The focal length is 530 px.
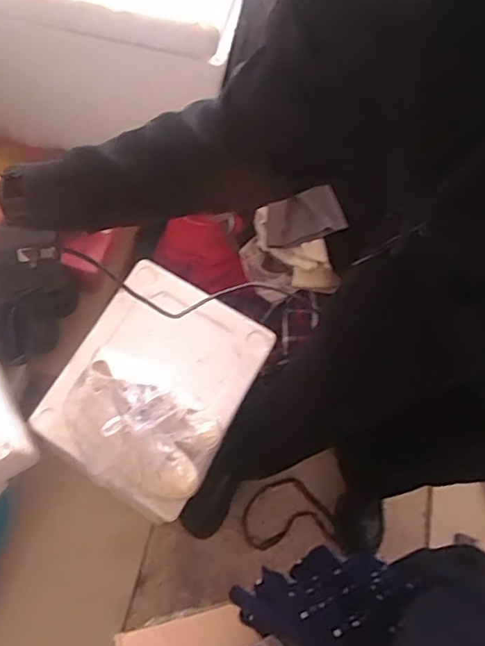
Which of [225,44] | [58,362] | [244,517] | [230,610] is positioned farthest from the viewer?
[244,517]

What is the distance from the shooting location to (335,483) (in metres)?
1.305

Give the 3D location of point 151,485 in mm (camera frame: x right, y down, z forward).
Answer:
(-152, 253, 840)

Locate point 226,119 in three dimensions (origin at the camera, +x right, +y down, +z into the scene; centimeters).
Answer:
(-4.1, -41.7, 106.3)

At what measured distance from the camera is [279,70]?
1.051 m

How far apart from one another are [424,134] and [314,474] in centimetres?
78.3

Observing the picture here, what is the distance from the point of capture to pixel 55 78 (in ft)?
3.216

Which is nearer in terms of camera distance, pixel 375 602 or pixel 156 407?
pixel 375 602

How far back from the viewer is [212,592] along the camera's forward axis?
3.816 feet

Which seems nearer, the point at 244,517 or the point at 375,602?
the point at 375,602

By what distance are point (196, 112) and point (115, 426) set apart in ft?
2.116

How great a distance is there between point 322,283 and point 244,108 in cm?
39.9

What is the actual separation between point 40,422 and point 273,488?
0.616 metres

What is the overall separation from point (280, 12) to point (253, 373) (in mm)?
696

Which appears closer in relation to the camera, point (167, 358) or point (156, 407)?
point (156, 407)

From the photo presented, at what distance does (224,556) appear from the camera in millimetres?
1208

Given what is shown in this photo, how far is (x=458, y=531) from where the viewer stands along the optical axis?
134.7 centimetres

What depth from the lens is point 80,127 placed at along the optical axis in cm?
108.8

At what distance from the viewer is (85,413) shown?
808 millimetres

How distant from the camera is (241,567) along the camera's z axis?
1.200 m

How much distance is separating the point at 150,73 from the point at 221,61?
0.427ft

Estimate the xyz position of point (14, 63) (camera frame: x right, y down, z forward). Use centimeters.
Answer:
(-46.1, -52.4, 96.2)

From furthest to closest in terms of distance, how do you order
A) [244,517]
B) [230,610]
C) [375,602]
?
[244,517] > [230,610] > [375,602]
